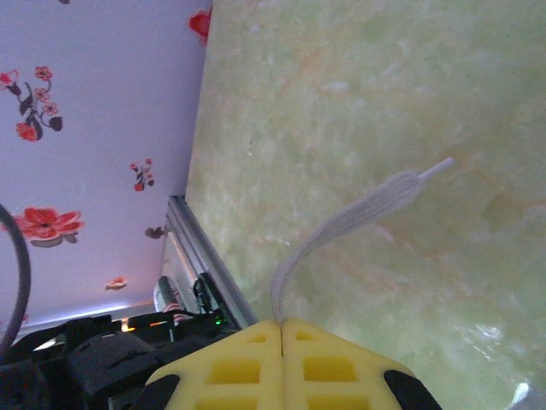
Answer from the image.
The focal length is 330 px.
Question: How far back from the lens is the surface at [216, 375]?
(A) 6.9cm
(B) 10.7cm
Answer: A

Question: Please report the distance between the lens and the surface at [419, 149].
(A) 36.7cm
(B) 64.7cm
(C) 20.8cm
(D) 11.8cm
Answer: C

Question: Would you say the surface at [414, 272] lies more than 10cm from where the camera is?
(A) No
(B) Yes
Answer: B

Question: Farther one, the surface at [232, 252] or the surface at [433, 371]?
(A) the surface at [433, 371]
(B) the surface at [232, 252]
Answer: B

